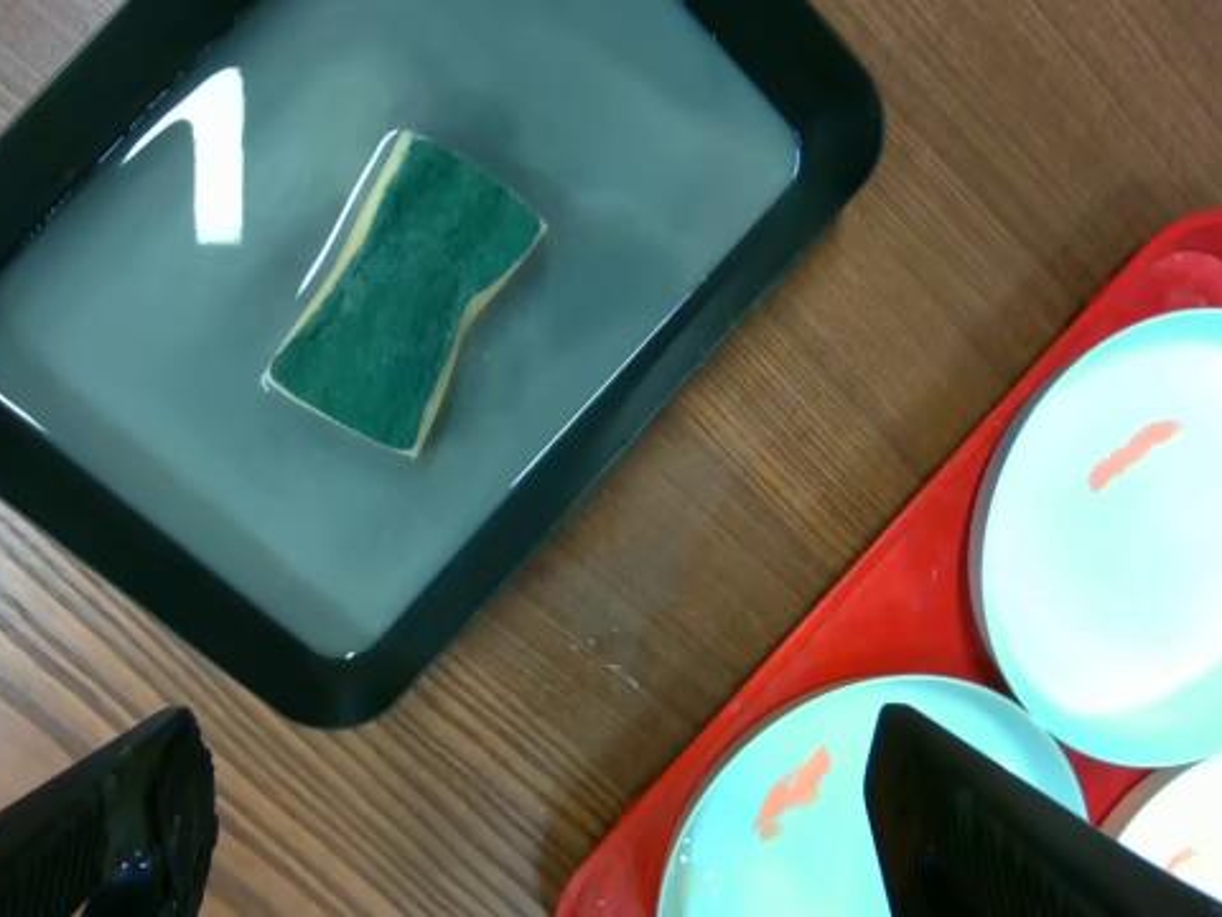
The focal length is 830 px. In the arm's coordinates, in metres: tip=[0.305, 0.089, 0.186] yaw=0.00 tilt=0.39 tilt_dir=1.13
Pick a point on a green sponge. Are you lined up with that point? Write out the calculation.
Green sponge: at (446, 233)
Where the gripper would land: (439, 497)
Error right in the picture ≈ 0.001 m
Error up in the picture ≈ 0.086 m
Picture right, in the arm's axes = (cos(yaw), sin(yaw)) = (cos(0.00), sin(0.00)) = (1.000, 0.000)
Picture up, in the arm's axes = (-sin(yaw), cos(yaw)) = (0.000, 1.000)
Move = error right × picture right + error up × picture up = 0.001 × (1.000, 0.000) + 0.086 × (0.000, 1.000) = (0.001, 0.086) m
Target = tip + move = (0.305, 0.089) + (0.001, 0.086) = (0.306, 0.175) m
Length of the move = √(0.001² + 0.086²) = 0.086 m
Lined up (within 0.02 m)? 0.086 ≥ 0.02, so no
